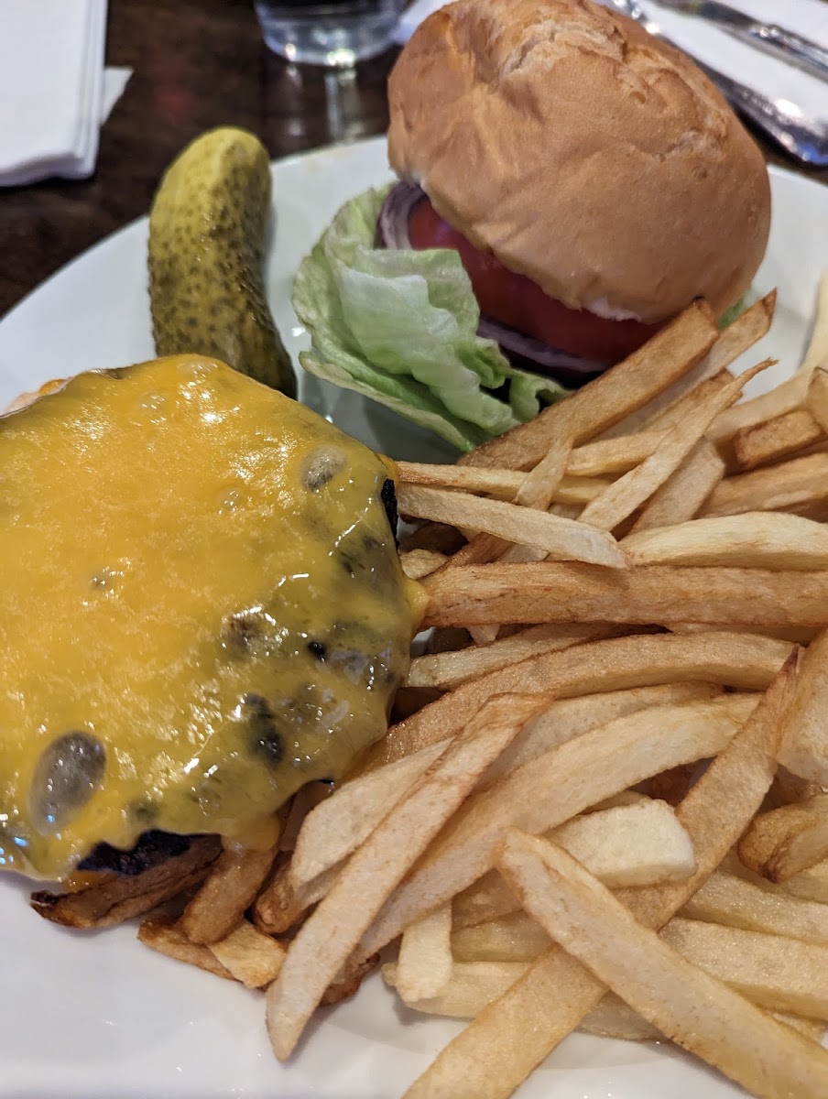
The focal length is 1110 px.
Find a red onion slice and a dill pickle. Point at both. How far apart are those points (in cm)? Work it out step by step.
Red onion slice: at (488, 326), depth ≈ 29.1 cm
Dill pickle: at (217, 258), depth ≈ 30.5 cm
Difference in the image plane ≈ 7.7 cm
Depth difference = 30.5 − 29.1 = 1.4 cm
Straight-line distance = √(difference in the image plane² + depth difference²) = √(7.7² + 1.4²) = 7.8 cm
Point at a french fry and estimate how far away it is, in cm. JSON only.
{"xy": [596, 678], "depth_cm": 22.5}
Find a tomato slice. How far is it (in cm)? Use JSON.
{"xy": [529, 299], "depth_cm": 28.4}
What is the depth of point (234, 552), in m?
0.223
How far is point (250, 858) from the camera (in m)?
0.218
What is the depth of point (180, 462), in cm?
23.5
